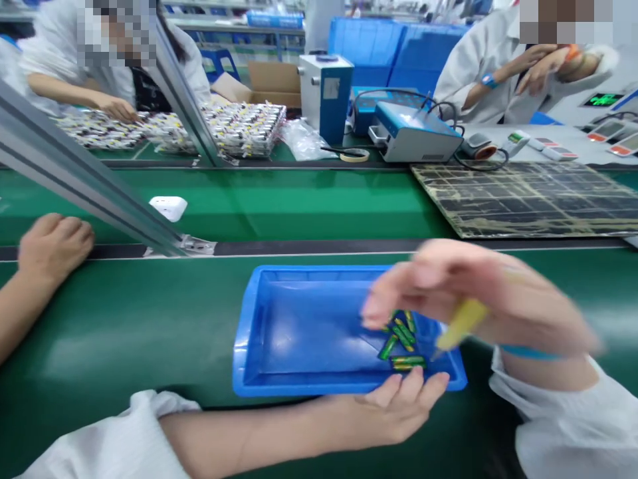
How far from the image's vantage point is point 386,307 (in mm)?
99

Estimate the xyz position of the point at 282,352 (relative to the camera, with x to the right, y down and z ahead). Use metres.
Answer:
(-0.051, 0.208, 0.290)

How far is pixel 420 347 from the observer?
0.291 metres

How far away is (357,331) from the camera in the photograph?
0.986 ft

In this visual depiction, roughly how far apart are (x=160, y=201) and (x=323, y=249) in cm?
37.1

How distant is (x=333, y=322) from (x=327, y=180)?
2.178 ft

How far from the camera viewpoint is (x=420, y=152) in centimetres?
55.4

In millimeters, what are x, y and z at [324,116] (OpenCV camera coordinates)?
(15, -446, 578)

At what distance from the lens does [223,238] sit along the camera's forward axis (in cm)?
85.4

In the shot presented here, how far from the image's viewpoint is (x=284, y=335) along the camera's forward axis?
301 millimetres

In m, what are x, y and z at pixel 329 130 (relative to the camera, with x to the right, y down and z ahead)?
(0.030, -0.419, 0.613)

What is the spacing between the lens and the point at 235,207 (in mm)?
746

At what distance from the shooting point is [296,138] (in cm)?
61.5

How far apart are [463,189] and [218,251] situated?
0.579 meters

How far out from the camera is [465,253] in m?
0.104
